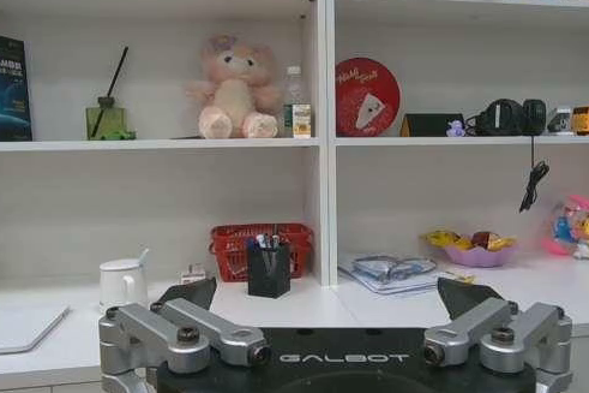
The breadth of the pen holder at <266, 265> is about 3.6 inches.
The pen holder at <266, 265> sits 39.1 inches from the camera.
